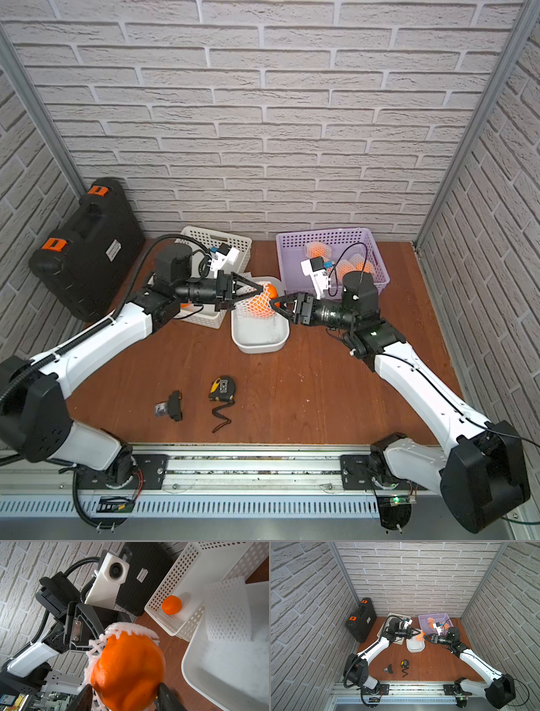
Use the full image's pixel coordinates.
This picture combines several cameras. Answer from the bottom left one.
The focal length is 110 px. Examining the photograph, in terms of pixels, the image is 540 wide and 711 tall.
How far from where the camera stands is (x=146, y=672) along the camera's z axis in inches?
3.42

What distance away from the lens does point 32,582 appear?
523mm

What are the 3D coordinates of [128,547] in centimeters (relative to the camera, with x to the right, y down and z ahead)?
(-3.3, -37.2, 54.7)

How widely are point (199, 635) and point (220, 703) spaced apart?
14.2 cm

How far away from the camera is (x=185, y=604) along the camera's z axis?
45.2cm

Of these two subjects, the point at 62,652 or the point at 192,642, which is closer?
the point at 62,652

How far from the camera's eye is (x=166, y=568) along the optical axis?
0.63 m

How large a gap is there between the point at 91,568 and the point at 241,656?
0.72m

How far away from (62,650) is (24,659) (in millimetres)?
119

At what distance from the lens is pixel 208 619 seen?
0.953 feet

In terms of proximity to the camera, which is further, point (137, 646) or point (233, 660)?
point (233, 660)

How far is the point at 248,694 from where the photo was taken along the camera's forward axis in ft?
0.75

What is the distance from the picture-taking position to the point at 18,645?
1.838ft

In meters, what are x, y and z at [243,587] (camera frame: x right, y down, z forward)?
(0.229, -0.075, 0.248)

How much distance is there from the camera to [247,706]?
0.22m

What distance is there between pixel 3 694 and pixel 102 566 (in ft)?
1.47

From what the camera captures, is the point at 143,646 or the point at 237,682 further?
the point at 237,682

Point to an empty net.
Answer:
[228,610]
